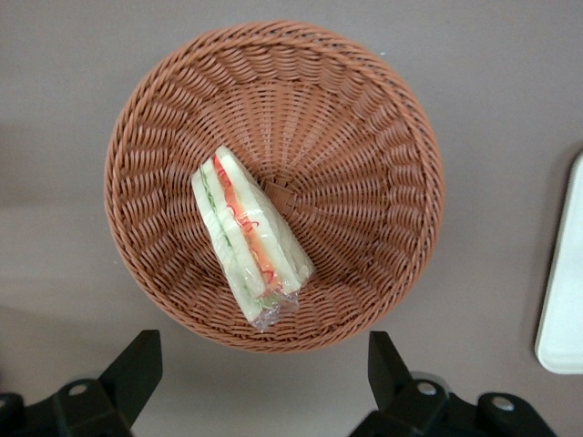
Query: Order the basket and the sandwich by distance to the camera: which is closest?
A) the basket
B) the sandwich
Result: B
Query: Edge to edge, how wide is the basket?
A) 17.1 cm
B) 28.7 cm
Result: B
